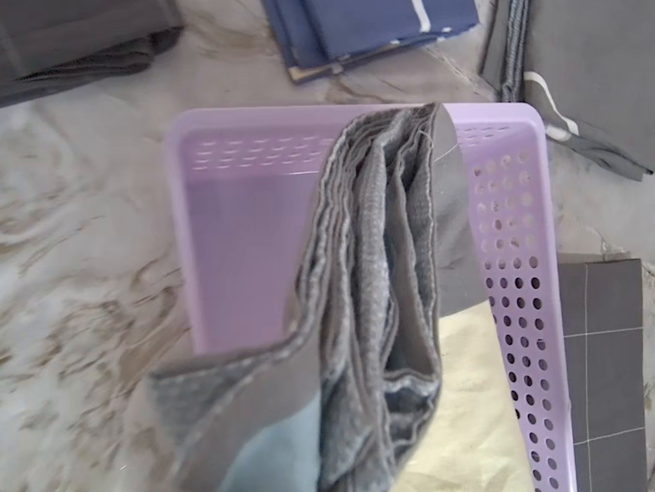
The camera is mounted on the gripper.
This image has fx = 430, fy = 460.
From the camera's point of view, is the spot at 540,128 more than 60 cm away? No.
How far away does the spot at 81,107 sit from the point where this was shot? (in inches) Approx. 10.8 in.
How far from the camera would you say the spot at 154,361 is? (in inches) Approx. 11.1 in.
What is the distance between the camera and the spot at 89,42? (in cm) Approx. 25.9 cm.
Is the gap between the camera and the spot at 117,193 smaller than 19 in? Yes.
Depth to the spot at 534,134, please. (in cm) Approx. 30.8 cm.
